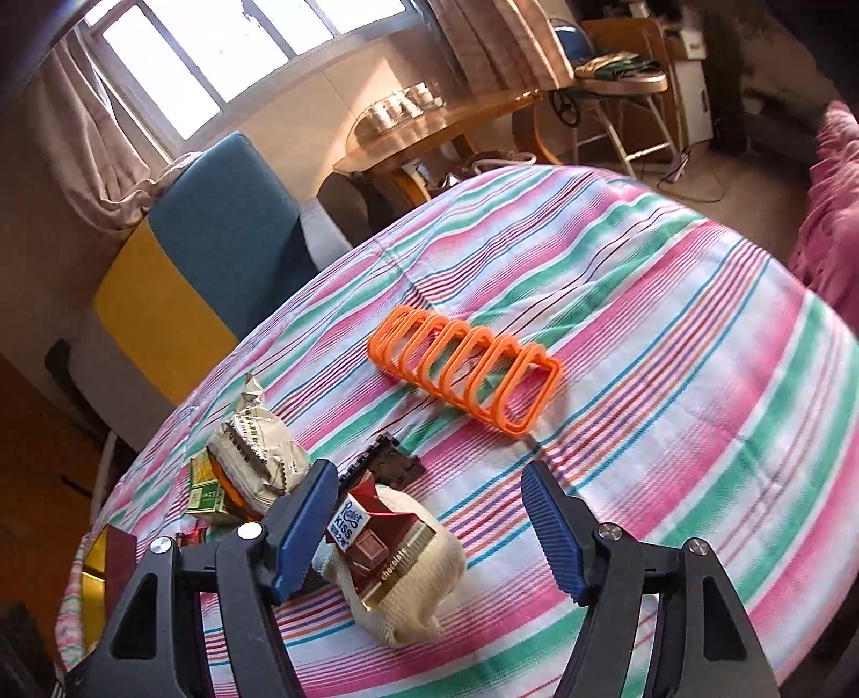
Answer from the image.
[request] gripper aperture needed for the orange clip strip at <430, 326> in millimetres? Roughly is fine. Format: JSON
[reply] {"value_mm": 50}
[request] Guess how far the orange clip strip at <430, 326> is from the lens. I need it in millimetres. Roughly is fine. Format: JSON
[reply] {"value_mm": 218}
